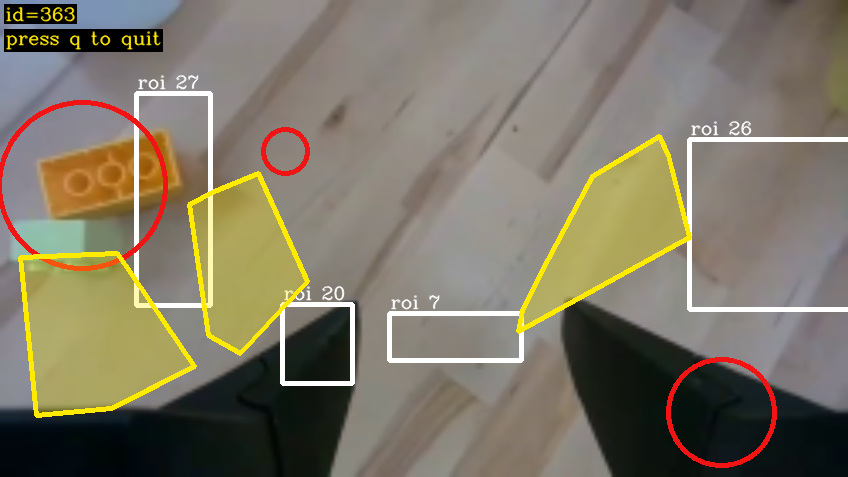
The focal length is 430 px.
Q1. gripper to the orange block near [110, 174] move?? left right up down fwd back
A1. Left by 17.7 centimeters / up by 1.3 centimeters / forward by 12.4 centimeters

